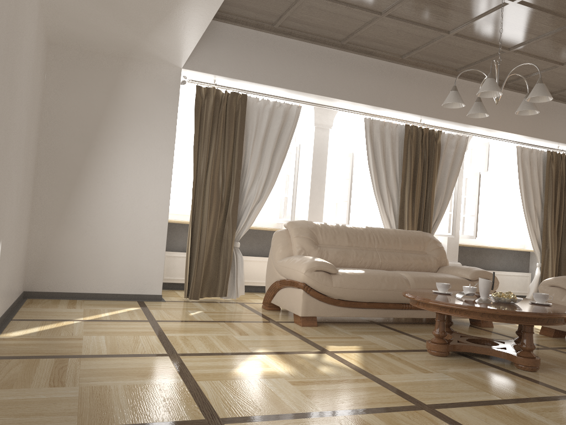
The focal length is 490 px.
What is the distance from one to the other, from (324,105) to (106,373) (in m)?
3.97

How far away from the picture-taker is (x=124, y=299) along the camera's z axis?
4.64m

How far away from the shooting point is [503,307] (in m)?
3.12

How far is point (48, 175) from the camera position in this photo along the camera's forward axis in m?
4.41

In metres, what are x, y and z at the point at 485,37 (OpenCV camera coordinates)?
(2.06, -1.78, 5.01)

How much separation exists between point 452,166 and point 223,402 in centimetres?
509

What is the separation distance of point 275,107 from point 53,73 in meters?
2.23

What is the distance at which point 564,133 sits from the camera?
681 centimetres

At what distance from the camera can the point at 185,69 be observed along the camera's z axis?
4.89 meters

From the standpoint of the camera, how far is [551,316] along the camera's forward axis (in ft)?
9.82

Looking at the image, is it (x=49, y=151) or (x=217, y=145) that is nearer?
(x=49, y=151)

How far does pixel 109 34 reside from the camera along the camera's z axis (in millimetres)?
4126

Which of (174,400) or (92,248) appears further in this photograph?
(92,248)

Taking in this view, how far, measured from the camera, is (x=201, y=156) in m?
5.05

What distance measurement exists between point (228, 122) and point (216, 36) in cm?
87

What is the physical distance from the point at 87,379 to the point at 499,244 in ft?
22.7

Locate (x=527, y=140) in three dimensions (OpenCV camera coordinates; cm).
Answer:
(338, -100, 679)

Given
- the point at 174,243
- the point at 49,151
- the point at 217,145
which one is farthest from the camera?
the point at 174,243

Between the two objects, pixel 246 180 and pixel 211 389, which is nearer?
pixel 211 389

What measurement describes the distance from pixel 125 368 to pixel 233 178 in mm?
2979

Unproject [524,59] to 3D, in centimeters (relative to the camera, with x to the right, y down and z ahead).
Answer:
(271, -171, 549)

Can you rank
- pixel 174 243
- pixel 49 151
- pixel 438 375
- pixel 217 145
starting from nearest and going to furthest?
pixel 438 375, pixel 49 151, pixel 217 145, pixel 174 243

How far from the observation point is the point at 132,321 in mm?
3684
